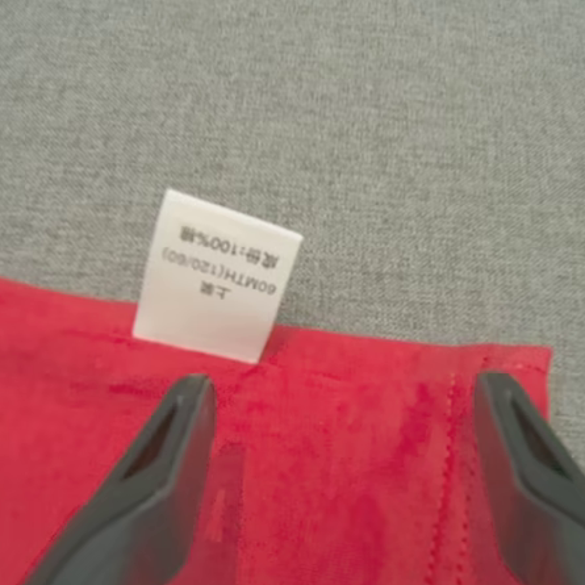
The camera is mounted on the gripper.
How far is the white care label near (222, 254) from where the picture was taken (millimeters)? The depth at the white care label near (222, 254) is 119 mm.
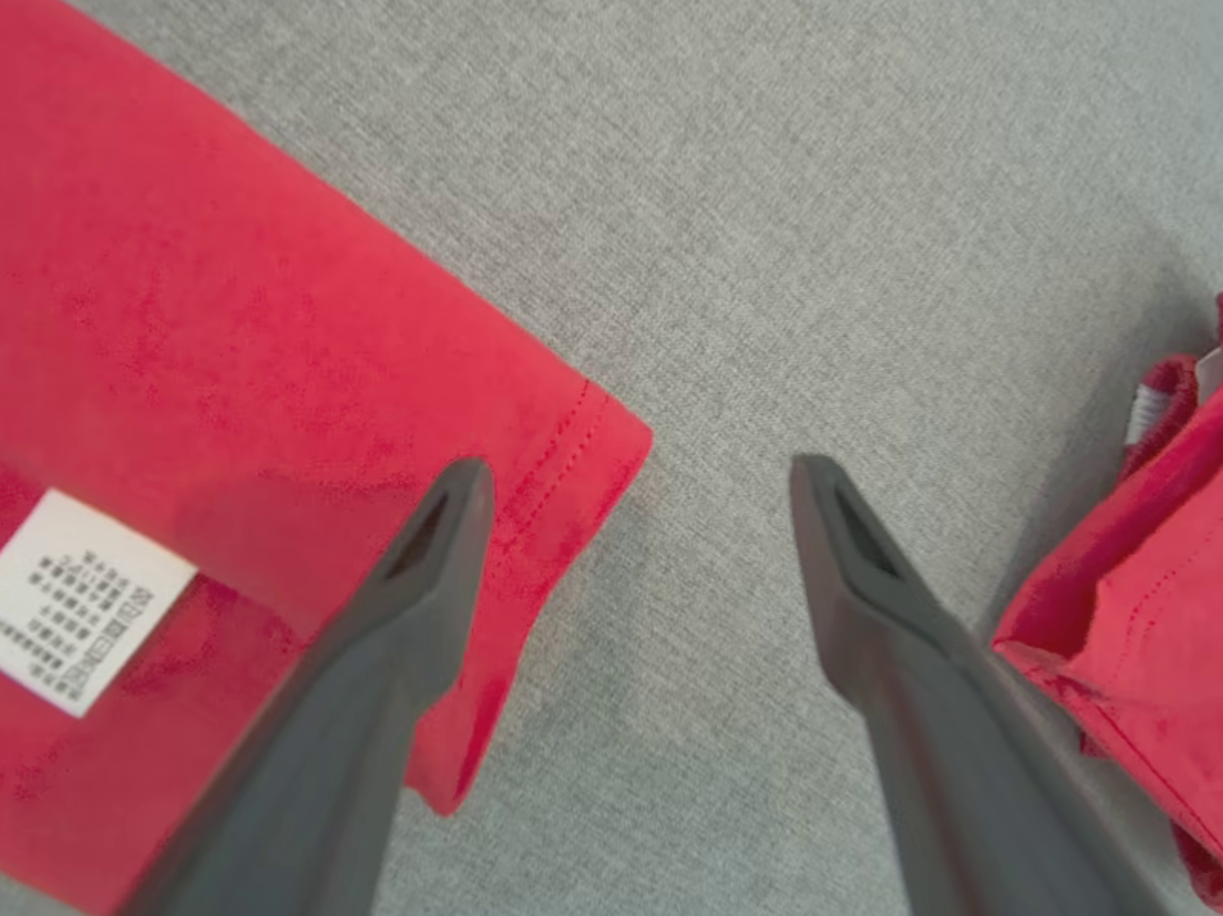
How far is the white care label near (69, 598) from where the picture was taken (millimeters)? The depth at the white care label near (69, 598) is 118 mm.
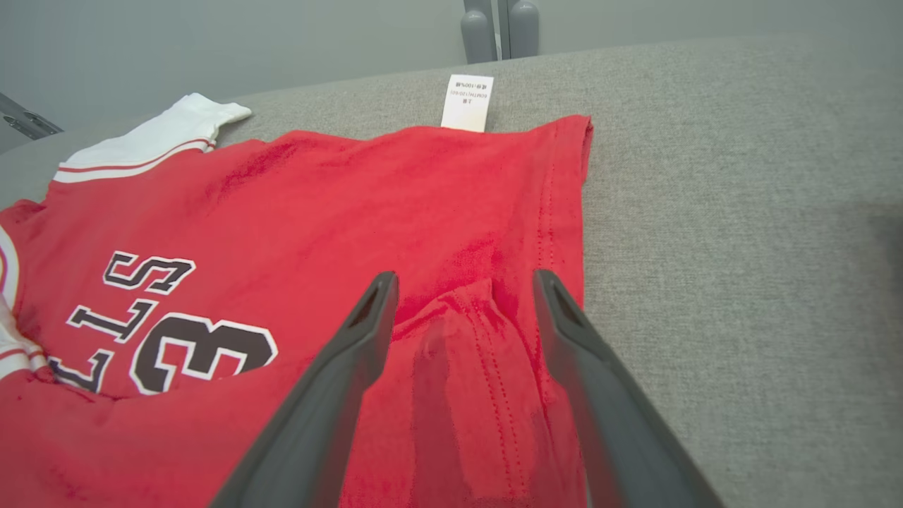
How far is the care tag near (468, 92) from where the picture was taken (millimeters)? The depth at the care tag near (468, 92) is 201 mm.
